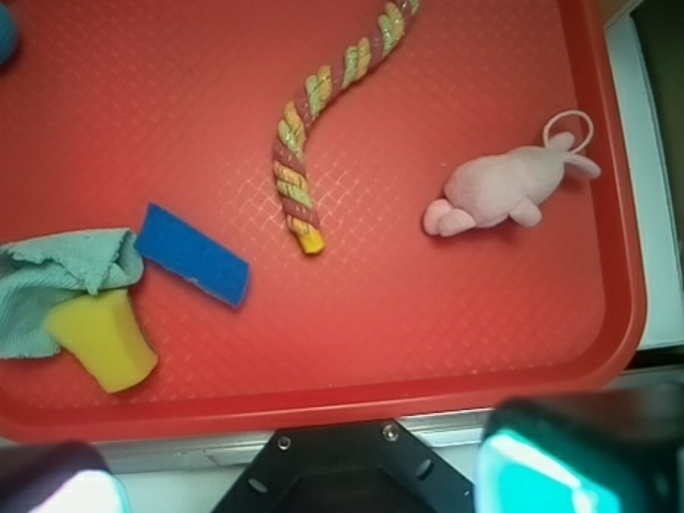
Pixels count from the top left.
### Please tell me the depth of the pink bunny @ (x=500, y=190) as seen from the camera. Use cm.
30.2

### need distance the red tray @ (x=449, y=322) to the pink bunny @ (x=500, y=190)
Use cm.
8.8

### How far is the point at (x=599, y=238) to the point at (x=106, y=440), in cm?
34.3

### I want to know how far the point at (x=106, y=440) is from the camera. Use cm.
27.5

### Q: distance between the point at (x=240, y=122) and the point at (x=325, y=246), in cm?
10.0

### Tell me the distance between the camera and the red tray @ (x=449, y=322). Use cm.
31.6

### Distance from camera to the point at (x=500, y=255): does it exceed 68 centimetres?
nope

